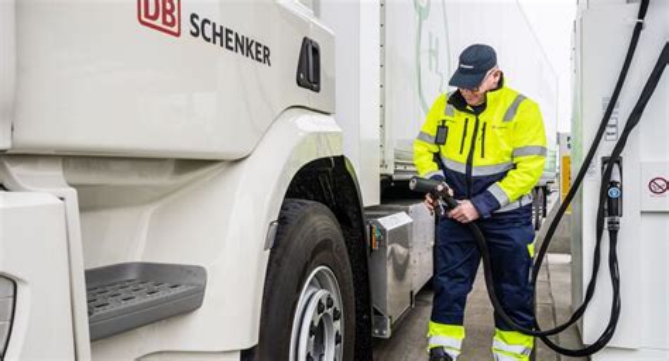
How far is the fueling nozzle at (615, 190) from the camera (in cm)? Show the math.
Endpoints: (614, 162), (614, 230)
Physical size: about 32.0 cm
Size in the image = 230 - 162 = 68 px
Focal length: about 610 px
Depth = focal length * physical size / size in the image = 610 * 32.0 / 68 = 287.1 cm
